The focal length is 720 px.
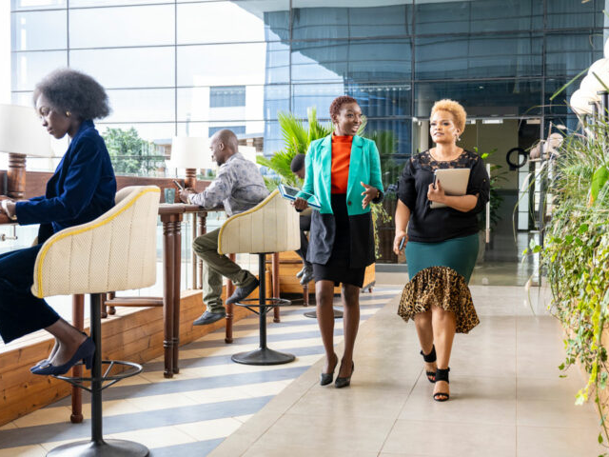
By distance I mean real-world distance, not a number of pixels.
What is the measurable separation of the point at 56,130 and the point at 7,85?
13024 millimetres

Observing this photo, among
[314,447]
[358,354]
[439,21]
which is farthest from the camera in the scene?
[439,21]

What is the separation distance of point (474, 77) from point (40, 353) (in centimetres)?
851

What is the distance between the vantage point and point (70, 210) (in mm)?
2589

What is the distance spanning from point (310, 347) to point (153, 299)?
118cm

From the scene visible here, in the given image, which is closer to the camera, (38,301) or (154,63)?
(38,301)

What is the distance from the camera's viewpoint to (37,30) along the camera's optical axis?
1427cm

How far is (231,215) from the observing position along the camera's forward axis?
15.7ft

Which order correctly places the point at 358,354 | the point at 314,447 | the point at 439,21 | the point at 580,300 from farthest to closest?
the point at 439,21 → the point at 358,354 → the point at 314,447 → the point at 580,300

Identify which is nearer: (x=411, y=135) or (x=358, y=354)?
(x=358, y=354)

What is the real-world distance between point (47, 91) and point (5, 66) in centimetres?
1316

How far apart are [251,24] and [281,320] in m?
7.59

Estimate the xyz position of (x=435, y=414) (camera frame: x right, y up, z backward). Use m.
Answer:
(0.58, -0.83, -3.24)

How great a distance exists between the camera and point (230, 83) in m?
12.8

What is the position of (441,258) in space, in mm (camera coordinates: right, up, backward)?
(672, -148, -3593)

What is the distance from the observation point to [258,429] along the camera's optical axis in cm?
302

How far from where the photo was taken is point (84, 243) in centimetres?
255

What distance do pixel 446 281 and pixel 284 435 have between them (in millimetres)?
1158

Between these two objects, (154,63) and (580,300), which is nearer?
(580,300)

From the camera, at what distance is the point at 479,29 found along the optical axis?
34.7 ft

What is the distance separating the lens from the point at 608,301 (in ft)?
6.28

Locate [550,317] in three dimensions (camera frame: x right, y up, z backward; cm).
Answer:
(205, -74, -611)

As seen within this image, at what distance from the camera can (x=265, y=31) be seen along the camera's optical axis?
12.2m
